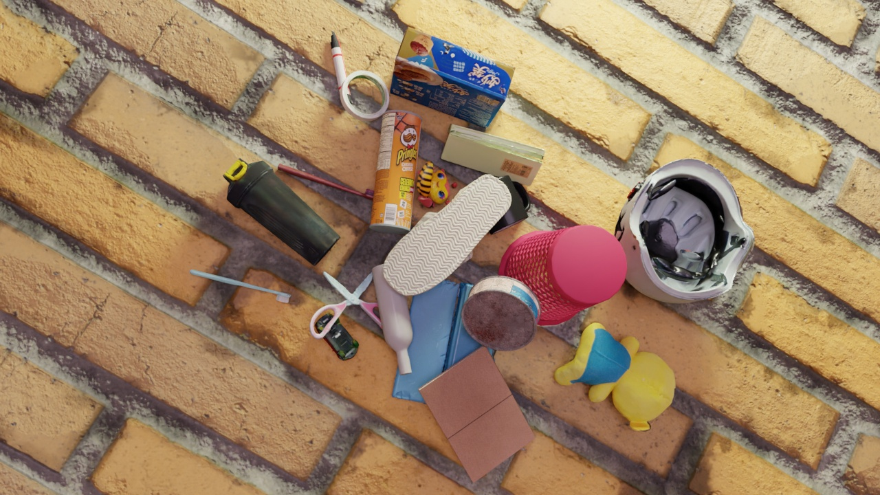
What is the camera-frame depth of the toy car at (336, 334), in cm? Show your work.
Edges: (320, 316), (353, 357)
Physical size across the view: about 9.2 cm
Size in the image = sqrt((353 - 320)^2 + (357 - 316)^2) = 53 px
Focal length: about 630 px
Depth = focal length * physical size / size in the image = 630 * 9.2 / 53 = 109.4 cm
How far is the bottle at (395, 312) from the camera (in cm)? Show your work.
Edges: (383, 265), (402, 374)
Physical size across the view: about 19.7 cm
Size in the image = sqrt((402 - 383)^2 + (374 - 265)^2) = 111 px
Depth = focal length * physical size / size in the image = 630 * 19.7 / 111 = 111.8 cm
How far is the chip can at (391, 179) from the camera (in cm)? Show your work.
Edges: (403, 110), (389, 232)
Physical size across the view: about 22.6 cm
Size in the image = sqrt((403 - 389)^2 + (232 - 110)^2) = 123 px
Depth = focal length * physical size / size in the image = 630 * 22.6 / 123 = 115.8 cm
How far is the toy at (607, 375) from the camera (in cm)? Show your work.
Edges: (576, 348), (669, 406)
Physical size across the view: about 20.2 cm
Size in the image = sqrt((669 - 576)^2 + (406 - 348)^2) = 110 px
Depth = focal length * physical size / size in the image = 630 * 20.2 / 110 = 115.7 cm
